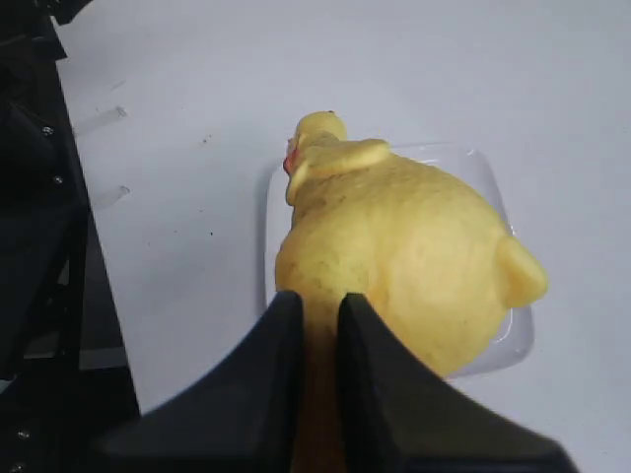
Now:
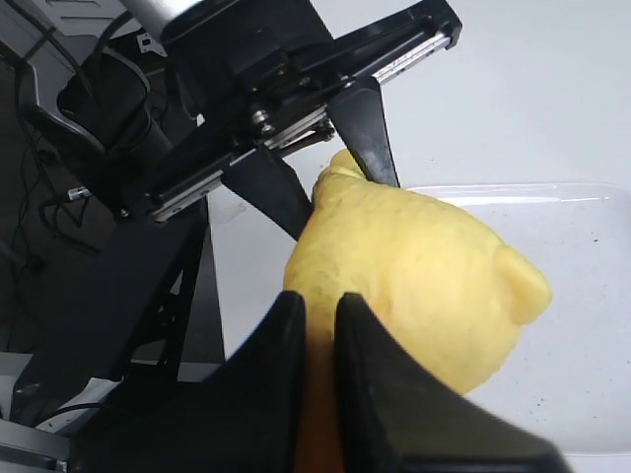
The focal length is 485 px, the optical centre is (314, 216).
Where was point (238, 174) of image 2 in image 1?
moved
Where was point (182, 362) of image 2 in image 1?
[82, 350]
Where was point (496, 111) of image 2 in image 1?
[365, 77]
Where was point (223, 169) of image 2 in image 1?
moved
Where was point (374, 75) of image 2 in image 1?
moved
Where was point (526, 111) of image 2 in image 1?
[391, 76]
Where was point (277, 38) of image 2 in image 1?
moved
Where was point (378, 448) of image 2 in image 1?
on the gripper
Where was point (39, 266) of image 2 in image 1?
out of view
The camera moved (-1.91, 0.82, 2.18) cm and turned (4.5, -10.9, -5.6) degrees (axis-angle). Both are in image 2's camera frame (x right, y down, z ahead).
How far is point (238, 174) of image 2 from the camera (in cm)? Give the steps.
Same point in image 1: it moved, so can't triangulate
Estimated depth ~ 21.7 cm
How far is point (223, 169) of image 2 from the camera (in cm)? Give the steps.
Same point in image 1: it moved, so can't triangulate
Estimated depth ~ 21.7 cm
